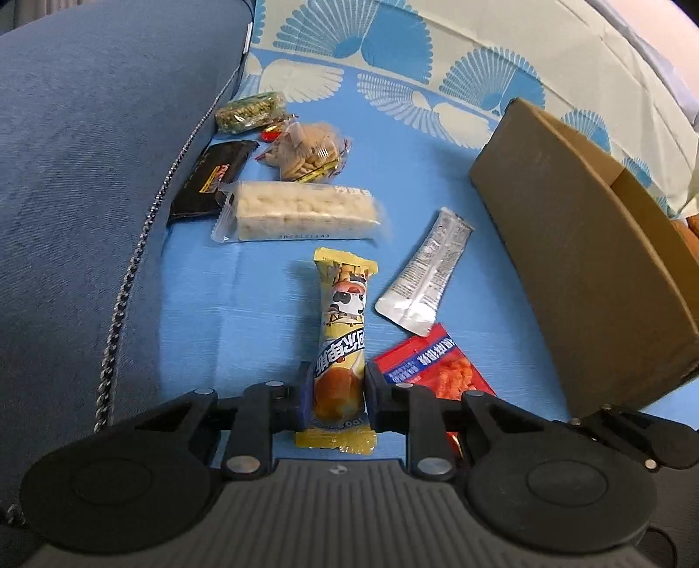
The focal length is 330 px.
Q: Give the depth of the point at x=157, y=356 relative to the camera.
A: About 16.0 cm from the camera.
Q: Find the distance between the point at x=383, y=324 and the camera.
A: The depth is 21.4 cm.
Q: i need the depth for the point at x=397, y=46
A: 43.8 cm from the camera.
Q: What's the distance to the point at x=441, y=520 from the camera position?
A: About 4.3 cm.
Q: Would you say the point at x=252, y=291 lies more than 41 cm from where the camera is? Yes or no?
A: no
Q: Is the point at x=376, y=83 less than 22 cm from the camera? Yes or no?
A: no
